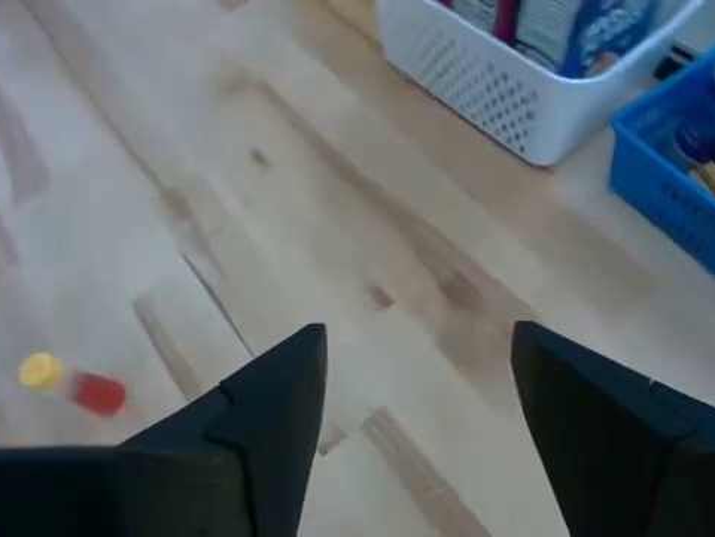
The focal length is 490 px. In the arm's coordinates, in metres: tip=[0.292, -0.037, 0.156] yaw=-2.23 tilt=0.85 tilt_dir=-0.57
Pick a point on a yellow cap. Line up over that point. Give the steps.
Yellow cap: pixel (40, 367)
Spot straight below the gripper: (438, 449)
Offset right in the picture ≈ -0.183 m
Offset up in the picture ≈ 0.029 m
Picture right, in the arm's axes = (cos(yaw), sin(yaw)) = (cos(-2.23), sin(-2.23)) = (-0.612, -0.790)
Picture up, in the arm's axes = (-sin(yaw), cos(yaw)) = (0.790, -0.612)
Move = offset right · picture right + offset up · picture up = -0.183 · (-0.612, -0.790) + 0.029 · (0.790, -0.612) = (0.135, 0.127) m
Target = tip + move = (0.292, -0.037) + (0.135, 0.127) = (0.427, 0.090) m
Length of the move = √(0.135² + 0.127²) = 0.185 m
Lined up already (within 0.02 m)? 0.185 ≥ 0.02, so no
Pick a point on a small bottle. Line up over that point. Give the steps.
Small bottle: pixel (97, 393)
Spot straight below the gripper: (438, 449)
Offset right in the picture ≈ -0.181 m
Offset up in the picture ≈ 0.027 m
Picture right, in the arm's axes = (cos(yaw), sin(yaw)) = (cos(-2.23), sin(-2.23)) = (-0.612, -0.790)
Picture up, in the arm's axes = (-sin(yaw), cos(yaw)) = (0.790, -0.612)
Move = offset right · picture right + offset up · picture up = -0.181 · (-0.612, -0.790) + 0.027 · (0.790, -0.612) = (0.132, 0.126) m
Target = tip + move = (0.292, -0.037) + (0.132, 0.126) = (0.424, 0.089) m
Length of the move = √(0.132² + 0.126²) = 0.182 m
Lined up already (within 0.02 m)? 0.182 ≥ 0.02, so no
